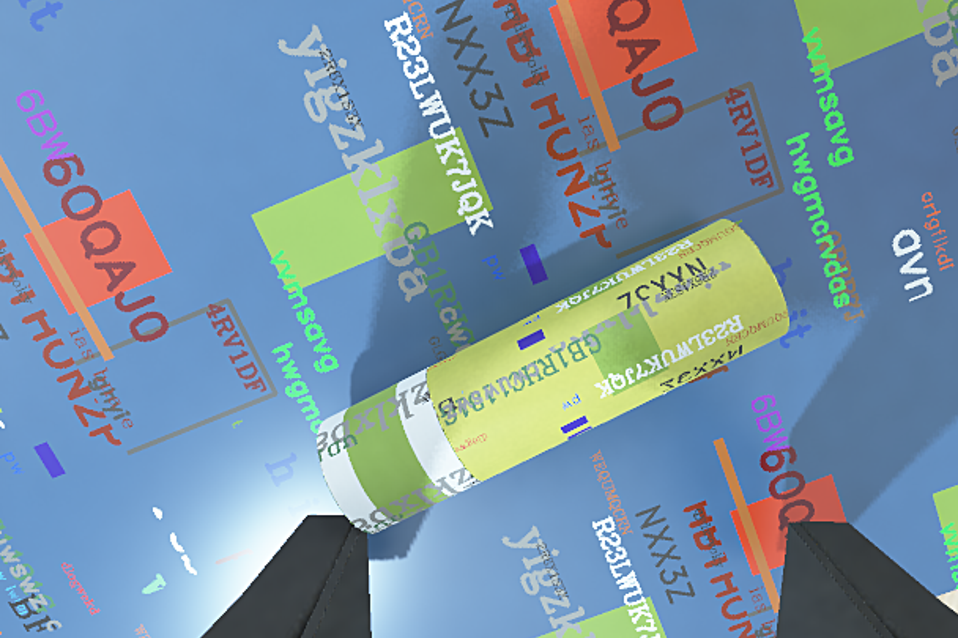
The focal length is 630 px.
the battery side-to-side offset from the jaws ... left by 4 mm
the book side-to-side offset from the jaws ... left by 20 mm
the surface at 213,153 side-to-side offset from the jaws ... left by 53 mm
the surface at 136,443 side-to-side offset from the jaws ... left by 70 mm
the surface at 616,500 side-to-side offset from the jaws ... right by 8 mm
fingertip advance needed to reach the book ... 11 mm
